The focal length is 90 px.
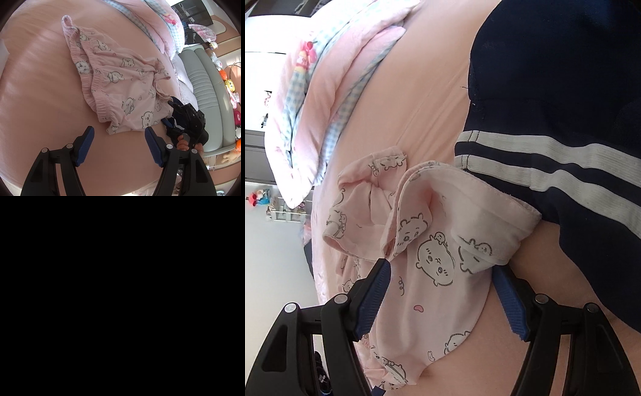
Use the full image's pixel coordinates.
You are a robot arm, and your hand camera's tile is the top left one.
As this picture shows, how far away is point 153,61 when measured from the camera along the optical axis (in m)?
0.253

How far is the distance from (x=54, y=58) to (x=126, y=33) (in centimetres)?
34.4

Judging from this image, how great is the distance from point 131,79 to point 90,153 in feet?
0.555

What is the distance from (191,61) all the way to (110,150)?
1421mm

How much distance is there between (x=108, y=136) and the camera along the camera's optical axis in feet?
0.487

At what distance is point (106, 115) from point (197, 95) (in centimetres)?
106.2

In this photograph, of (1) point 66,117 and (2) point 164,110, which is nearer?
(1) point 66,117

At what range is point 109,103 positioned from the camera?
0.137 metres

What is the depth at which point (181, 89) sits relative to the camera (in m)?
0.606

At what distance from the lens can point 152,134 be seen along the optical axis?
3.74 inches

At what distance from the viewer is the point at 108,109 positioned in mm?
134

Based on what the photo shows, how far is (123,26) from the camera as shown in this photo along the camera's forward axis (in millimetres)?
342

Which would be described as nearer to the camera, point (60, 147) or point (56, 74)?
point (60, 147)

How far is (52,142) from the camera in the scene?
0.279 ft

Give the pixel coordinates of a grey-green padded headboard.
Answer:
(203, 90)

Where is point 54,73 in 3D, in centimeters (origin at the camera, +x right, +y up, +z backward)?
(-10.4, 4.2, -11.1)

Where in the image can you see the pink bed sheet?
[37, 90]

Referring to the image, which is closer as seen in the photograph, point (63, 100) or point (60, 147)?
point (60, 147)

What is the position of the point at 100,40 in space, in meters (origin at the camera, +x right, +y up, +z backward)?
(-0.045, 0.135, -0.171)
